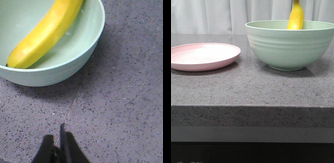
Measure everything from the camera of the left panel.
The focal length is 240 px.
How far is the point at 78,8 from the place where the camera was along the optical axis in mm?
373

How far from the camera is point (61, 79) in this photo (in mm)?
328

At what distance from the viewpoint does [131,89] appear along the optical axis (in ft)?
1.25

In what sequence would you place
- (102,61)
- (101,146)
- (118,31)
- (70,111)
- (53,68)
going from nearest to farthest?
1. (53,68)
2. (101,146)
3. (70,111)
4. (102,61)
5. (118,31)

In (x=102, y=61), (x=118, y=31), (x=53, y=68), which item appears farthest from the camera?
(x=118, y=31)

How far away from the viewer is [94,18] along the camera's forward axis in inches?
14.41

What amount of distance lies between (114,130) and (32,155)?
120 mm

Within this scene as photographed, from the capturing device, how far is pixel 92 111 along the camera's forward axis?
14.12 inches

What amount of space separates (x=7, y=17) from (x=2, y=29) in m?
0.02

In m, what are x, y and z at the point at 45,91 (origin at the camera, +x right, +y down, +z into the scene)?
(-0.057, 0.016, 0.374)

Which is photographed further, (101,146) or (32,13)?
(32,13)

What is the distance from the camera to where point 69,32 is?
416mm

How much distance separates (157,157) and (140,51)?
183mm

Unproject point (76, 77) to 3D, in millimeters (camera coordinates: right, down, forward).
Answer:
(-8, -7, 392)

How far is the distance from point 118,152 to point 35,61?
0.606 feet

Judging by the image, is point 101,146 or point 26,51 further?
point 26,51

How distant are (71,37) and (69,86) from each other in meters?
0.09

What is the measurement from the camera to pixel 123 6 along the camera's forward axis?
0.49 meters

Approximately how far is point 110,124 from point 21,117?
0.13 m

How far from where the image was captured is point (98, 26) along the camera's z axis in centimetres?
34.1

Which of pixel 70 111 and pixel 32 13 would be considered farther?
pixel 32 13

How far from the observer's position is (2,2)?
383 millimetres

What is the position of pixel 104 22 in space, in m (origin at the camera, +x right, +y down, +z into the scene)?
(0.030, -0.079, 0.327)
